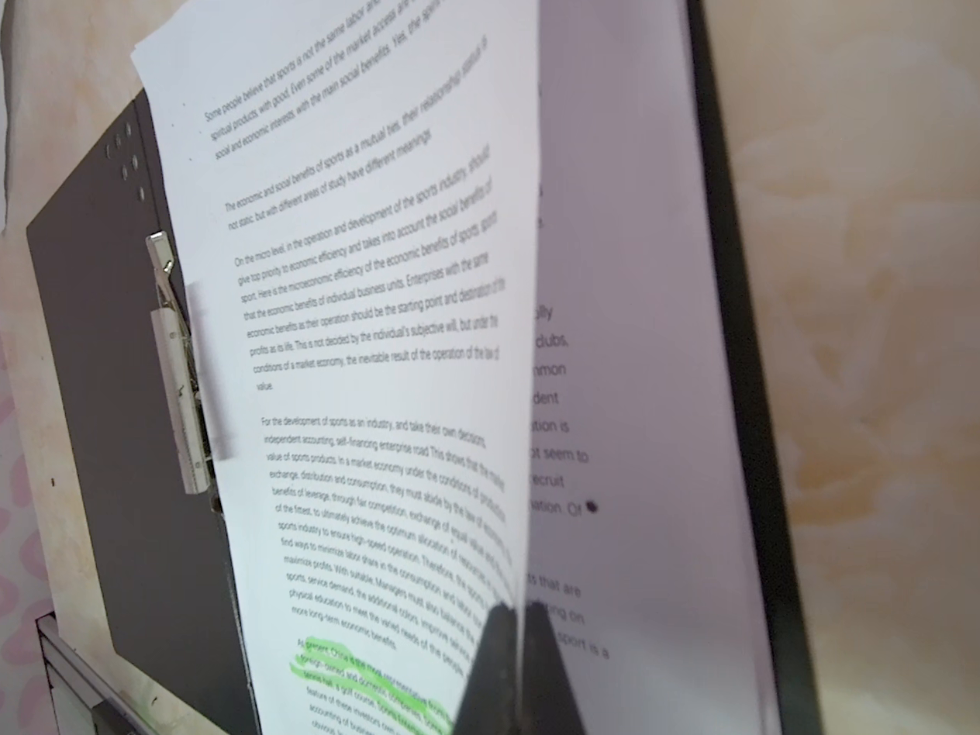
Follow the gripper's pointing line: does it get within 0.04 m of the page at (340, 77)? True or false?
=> false
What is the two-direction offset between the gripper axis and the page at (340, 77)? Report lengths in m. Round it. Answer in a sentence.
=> In gripper coordinates, pointing the fingers straight at the page at (340, 77) calls for a shift of 0.05 m left and 0.08 m up.
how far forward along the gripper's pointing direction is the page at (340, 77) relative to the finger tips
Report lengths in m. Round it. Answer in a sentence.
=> To be level with the page at (340, 77), the gripper must still advance 0.10 m.
